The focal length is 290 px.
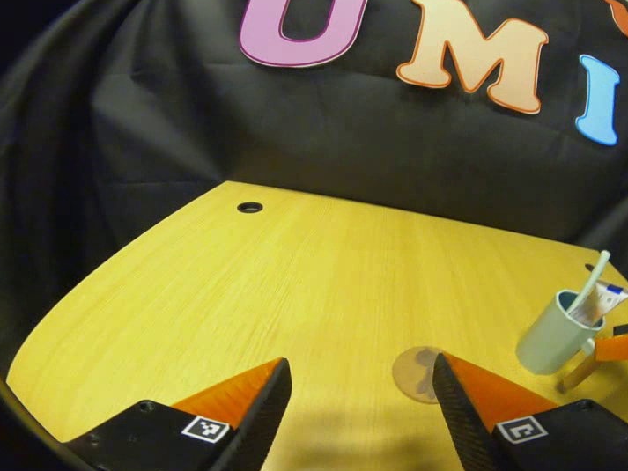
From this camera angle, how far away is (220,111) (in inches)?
22.83

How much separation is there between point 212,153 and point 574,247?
40.73 inches

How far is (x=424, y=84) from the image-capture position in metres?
0.47

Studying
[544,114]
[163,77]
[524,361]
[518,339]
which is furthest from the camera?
[163,77]

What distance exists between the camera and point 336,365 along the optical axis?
10.09 inches

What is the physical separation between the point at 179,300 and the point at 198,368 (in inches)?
4.40

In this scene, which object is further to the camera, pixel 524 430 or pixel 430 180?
pixel 430 180

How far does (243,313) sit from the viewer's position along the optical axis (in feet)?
1.03

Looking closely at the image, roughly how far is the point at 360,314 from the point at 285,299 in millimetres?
95

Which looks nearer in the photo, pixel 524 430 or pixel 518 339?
pixel 524 430

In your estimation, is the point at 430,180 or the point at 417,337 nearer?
the point at 417,337

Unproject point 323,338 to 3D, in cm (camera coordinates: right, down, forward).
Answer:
(0.7, 12.7, 29.0)

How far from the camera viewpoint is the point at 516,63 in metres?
0.39

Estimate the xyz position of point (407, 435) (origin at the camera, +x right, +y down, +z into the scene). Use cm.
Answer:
(7.1, 20.1, 17.9)

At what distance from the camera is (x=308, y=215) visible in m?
0.57

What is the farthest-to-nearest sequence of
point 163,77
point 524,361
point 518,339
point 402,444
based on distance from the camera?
point 163,77 → point 518,339 → point 524,361 → point 402,444

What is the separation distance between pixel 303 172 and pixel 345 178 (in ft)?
0.32

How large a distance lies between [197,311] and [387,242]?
13.46 inches

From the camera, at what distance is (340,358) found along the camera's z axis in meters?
0.27

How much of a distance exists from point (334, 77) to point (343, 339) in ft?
1.79

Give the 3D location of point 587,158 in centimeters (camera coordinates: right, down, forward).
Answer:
(67.7, -24.2, 43.5)

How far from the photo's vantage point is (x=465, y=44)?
1.318 ft

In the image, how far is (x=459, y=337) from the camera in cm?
29.2
